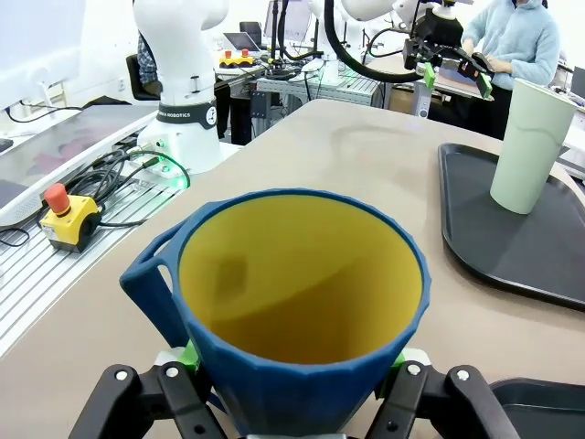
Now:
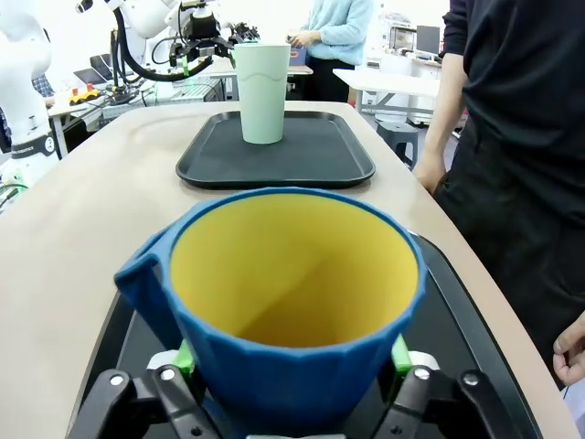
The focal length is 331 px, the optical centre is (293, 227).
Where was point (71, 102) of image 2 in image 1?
[222, 64]
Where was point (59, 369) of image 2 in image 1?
out of view
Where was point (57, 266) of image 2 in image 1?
hidden
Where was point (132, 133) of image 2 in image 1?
[334, 136]
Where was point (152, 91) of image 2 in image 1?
[316, 74]
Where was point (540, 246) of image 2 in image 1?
out of view
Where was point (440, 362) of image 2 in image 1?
out of view
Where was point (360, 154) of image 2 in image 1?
out of view
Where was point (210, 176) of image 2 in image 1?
[482, 260]
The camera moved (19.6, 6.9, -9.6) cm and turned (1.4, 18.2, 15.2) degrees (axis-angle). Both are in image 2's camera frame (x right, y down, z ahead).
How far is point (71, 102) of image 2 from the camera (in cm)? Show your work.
Same point in image 1: (222, 64)
Lens distortion: too large to triangulate
Depth by eye ≈ 149.6 cm
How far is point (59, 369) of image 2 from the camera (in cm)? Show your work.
Same point in image 1: out of view, so can't triangulate
Depth by eye ≈ 17.4 cm
